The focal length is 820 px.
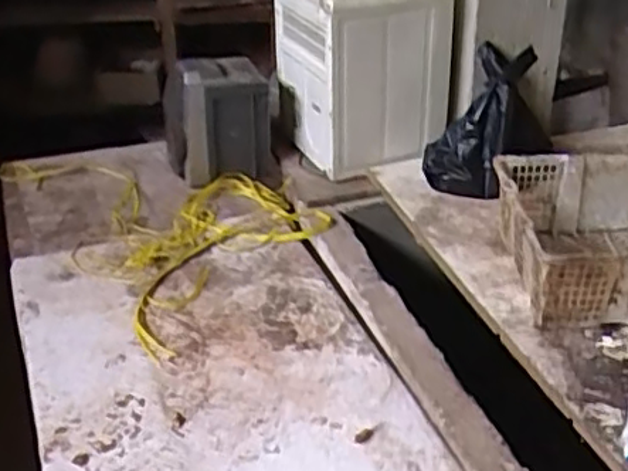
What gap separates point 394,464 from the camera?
1.12 meters

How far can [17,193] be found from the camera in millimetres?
1713

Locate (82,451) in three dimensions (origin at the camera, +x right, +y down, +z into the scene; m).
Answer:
(-0.319, 0.298, 1.147)

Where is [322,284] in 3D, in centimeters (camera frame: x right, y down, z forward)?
(1.5, 8.8, 147.5)

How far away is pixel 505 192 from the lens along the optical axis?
150.0cm

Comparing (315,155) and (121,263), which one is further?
(315,155)

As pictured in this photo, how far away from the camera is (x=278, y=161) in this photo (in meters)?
1.79

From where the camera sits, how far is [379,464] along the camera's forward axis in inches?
44.20

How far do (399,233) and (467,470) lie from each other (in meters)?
0.62

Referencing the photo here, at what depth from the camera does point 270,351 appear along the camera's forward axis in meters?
1.32

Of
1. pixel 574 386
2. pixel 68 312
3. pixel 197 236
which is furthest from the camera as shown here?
pixel 197 236

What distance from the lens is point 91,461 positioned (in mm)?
1136

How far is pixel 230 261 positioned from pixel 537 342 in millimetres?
568

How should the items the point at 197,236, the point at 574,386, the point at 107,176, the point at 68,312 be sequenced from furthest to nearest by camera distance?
1. the point at 107,176
2. the point at 197,236
3. the point at 68,312
4. the point at 574,386

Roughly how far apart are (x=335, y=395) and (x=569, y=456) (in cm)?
35.5

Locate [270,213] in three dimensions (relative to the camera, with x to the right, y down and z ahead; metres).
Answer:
(-0.090, -0.045, 1.693)

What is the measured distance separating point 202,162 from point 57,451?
0.69 m

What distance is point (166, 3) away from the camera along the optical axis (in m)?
2.49

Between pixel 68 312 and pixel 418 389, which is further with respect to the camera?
pixel 68 312

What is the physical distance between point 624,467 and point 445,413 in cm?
25.5

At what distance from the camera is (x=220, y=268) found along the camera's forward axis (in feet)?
4.91

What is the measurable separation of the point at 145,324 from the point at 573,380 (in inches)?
27.05

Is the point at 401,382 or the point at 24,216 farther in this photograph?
the point at 24,216
